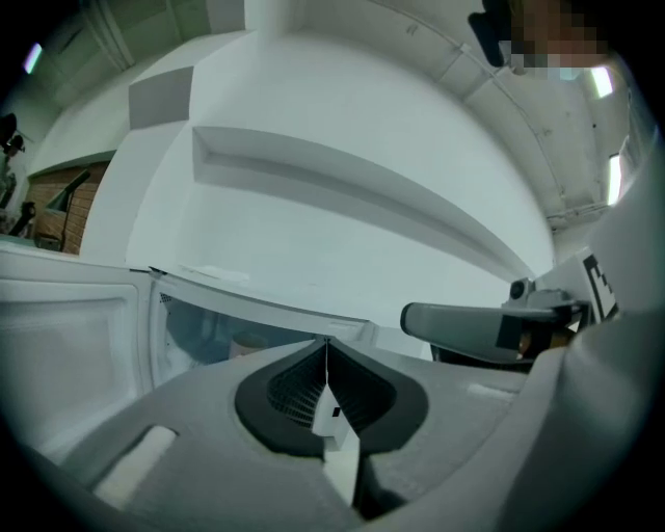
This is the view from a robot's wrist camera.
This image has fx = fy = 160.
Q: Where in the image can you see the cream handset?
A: I can't find the cream handset in this picture.
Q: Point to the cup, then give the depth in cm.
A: (244, 342), 25.9 centimetres
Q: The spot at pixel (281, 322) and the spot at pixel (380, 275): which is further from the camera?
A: The spot at pixel (380, 275)
